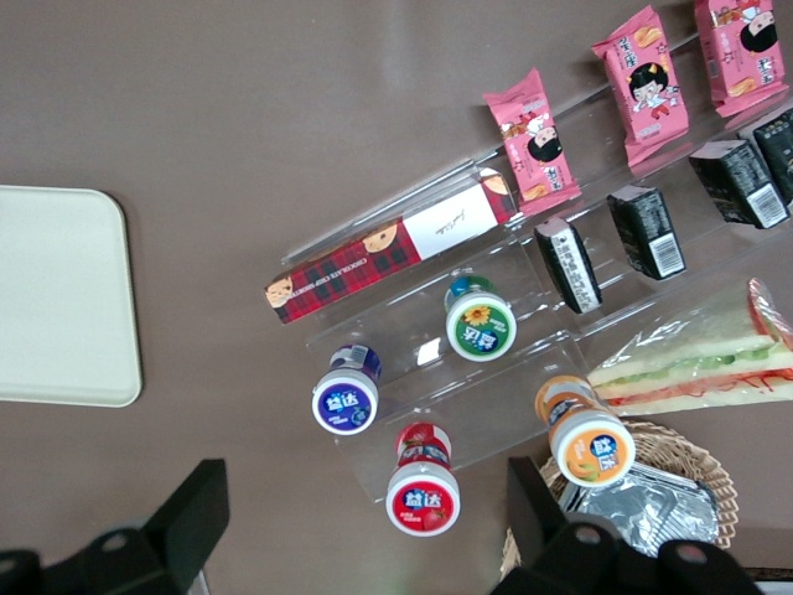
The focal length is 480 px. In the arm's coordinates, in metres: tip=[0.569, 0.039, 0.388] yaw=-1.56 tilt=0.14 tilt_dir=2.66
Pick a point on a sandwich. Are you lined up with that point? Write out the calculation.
Sandwich: at (701, 361)
Going straight down, the gripper lands at: (416, 263)
Error right in the image ≈ 0.202 m
Error up in the image ≈ -0.036 m
Image right, in the arm's axes = (cos(yaw), sin(yaw)) = (cos(-1.56), sin(-1.56)) = (0.011, -1.000)
Image up, in the arm's axes = (-sin(yaw), cos(yaw)) = (1.000, 0.011)
Move = error right × image right + error up × image up = 0.202 × (0.011, -1.000) + (-0.036) × (1.000, 0.011) = (-0.034, -0.202) m
Target = tip + move = (0.569, 0.039) + (-0.034, -0.202) = (0.535, -0.163) m
Length of the move = √((-0.034)² + (-0.202)²) = 0.205 m
Lined up (within 0.02 m)? 0.205 ≥ 0.02, so no
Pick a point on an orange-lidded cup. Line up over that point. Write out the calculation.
Orange-lidded cup: at (585, 440)
Going straight down, the gripper lands at: (416, 263)
Error right in the image ≈ 0.125 m
Error up in the image ≈ -0.091 m
Image right, in the arm's axes = (cos(yaw), sin(yaw)) = (cos(-1.56), sin(-1.56)) = (0.011, -1.000)
Image up, in the arm's axes = (-sin(yaw), cos(yaw)) = (1.000, 0.011)
Move = error right × image right + error up × image up = 0.125 × (0.011, -1.000) + (-0.091) × (1.000, 0.011) = (-0.090, -0.126) m
Target = tip + move = (0.569, 0.039) + (-0.090, -0.126) = (0.479, -0.087) m
Length of the move = √((-0.090)² + (-0.126)²) = 0.155 m
Lined up already (within 0.02 m)? 0.155 ≥ 0.02, so no
